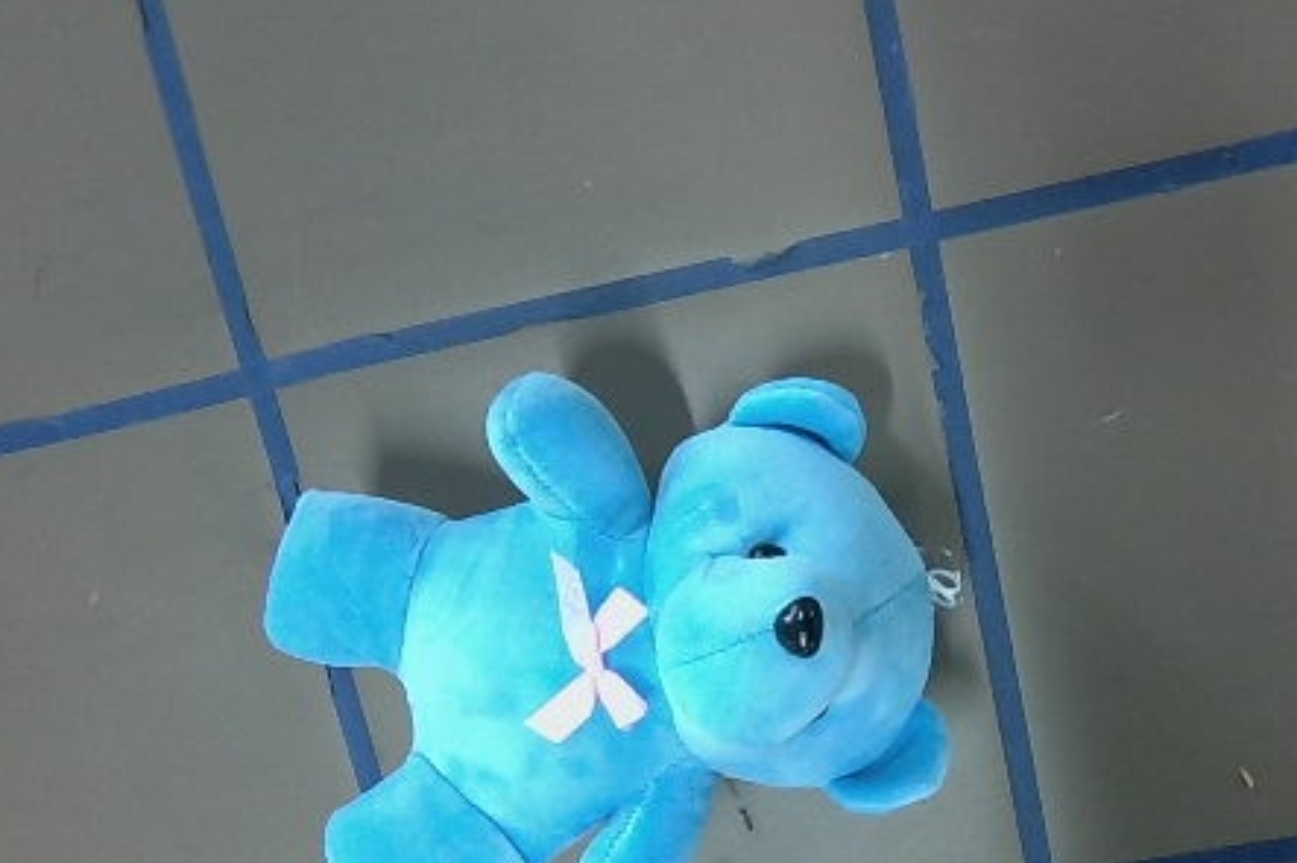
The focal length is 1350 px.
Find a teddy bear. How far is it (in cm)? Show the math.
Position in the image: (633, 668)
Opposite edges: (490, 407), (697, 843)
Size in pixels = √((697 − 490)² + (843 − 407)²) = 483 px
Physical size ≈ 15.3 cm
Distance from the camera = focal length × physical size / size in pixels = 1350 × 15.3 / 483 = 42.8 cm
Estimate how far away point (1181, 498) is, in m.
0.450
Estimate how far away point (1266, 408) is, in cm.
44.3
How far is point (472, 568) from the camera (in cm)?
42.7
